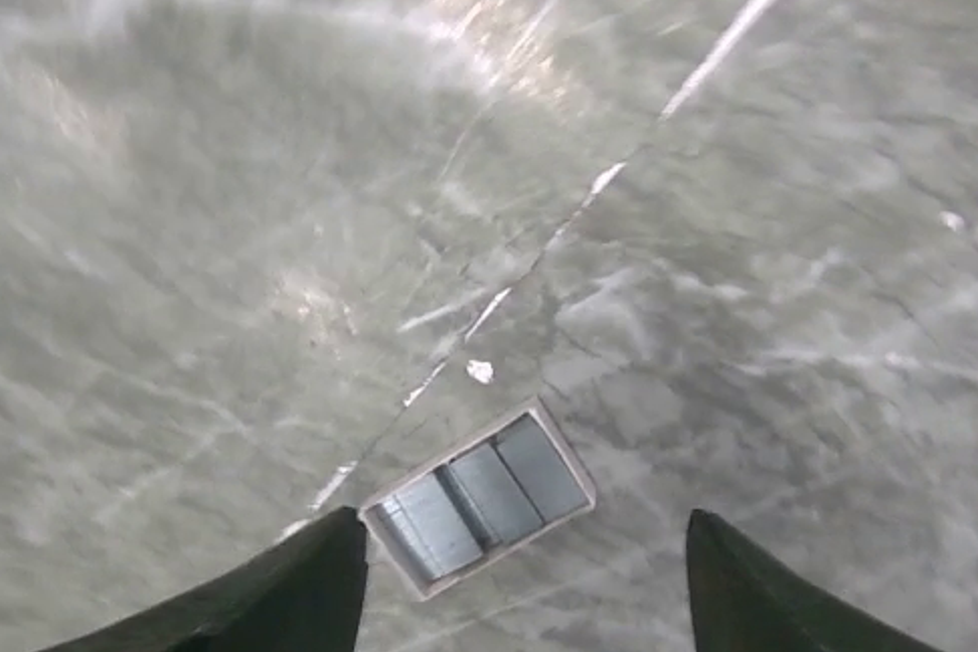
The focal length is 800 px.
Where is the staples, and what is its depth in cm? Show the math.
Location: (479, 500)
Opposite edges: (391, 558), (571, 449)
Size in pixels = sqrt((571 - 391)**2 + (558 - 449)**2) = 210 px
Actual size ~ 5.6 cm
Depth = focal length * actual size / size in pixels = 800 * 5.6 / 210 = 21.3 cm
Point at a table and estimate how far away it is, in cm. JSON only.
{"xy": [860, 252], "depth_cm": 19.4}
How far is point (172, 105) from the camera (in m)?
0.188
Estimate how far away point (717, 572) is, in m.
0.120
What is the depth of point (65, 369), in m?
0.207
